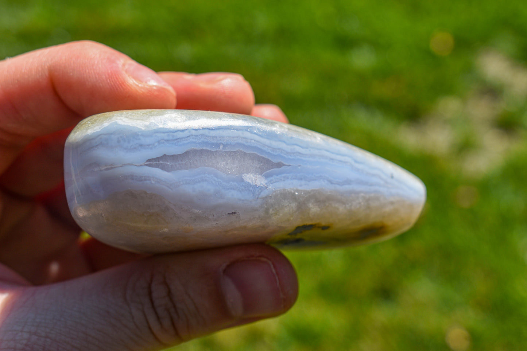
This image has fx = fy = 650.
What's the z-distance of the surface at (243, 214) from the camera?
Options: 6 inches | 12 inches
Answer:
6 inches
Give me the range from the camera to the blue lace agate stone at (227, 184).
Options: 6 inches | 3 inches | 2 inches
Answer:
6 inches
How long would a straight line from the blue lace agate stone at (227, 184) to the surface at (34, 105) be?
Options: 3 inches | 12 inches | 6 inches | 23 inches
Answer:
3 inches
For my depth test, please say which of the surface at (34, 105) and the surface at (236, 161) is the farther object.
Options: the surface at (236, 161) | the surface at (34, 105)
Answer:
the surface at (34, 105)
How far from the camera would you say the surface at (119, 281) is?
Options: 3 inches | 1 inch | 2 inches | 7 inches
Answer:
7 inches
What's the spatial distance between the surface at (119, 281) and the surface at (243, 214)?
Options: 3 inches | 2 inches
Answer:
2 inches
